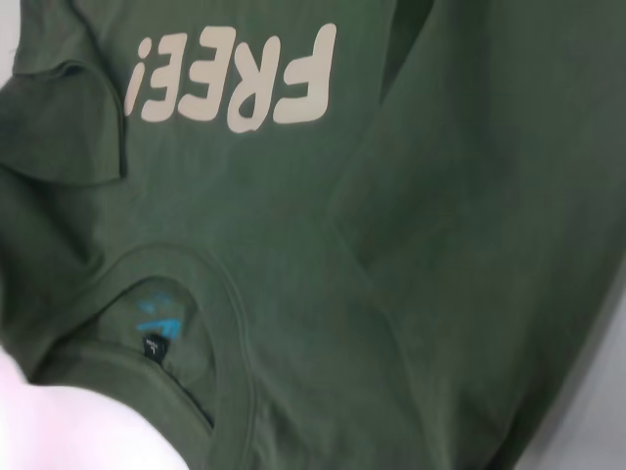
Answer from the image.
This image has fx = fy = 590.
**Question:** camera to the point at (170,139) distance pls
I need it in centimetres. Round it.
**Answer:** The camera is separated from the point at (170,139) by 35 cm.

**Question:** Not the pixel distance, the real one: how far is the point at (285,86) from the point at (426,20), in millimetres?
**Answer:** distance from the point at (285,86) to the point at (426,20) is roughly 86 mm

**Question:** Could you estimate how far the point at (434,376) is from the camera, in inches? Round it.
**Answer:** The z-distance from the camera to the point at (434,376) is 9 in.

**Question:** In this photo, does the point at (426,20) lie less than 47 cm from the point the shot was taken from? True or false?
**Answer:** true

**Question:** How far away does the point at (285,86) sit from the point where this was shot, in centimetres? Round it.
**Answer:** The point at (285,86) is at a depth of 29 cm.

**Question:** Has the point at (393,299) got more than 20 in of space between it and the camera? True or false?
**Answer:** false

